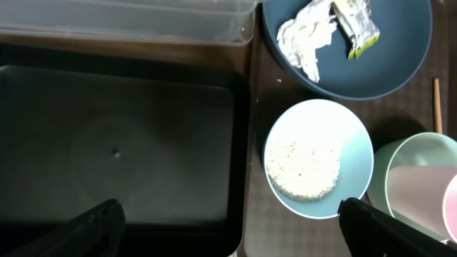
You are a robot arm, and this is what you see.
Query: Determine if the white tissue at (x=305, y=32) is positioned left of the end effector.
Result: No
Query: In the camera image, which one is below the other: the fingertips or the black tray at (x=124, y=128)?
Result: The fingertips
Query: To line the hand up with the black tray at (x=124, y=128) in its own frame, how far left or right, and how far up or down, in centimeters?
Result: 11.3 centimeters to the left; 3.7 centimeters down
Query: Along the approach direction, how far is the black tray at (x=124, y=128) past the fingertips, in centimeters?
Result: 15.3 centimeters
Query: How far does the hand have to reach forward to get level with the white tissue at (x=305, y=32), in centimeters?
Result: 21.2 centimeters
